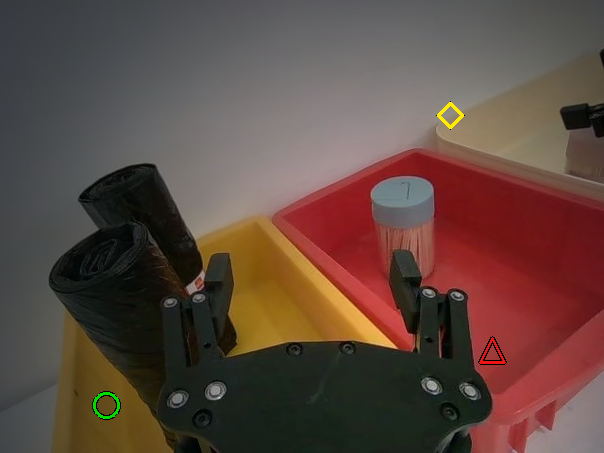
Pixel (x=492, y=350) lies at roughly twenty-six centimetres from the camera.
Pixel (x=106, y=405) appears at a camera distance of twenty-five centimetres.
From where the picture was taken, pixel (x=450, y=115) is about forty-five centimetres away.
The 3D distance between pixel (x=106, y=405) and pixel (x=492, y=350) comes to twenty-seven centimetres.
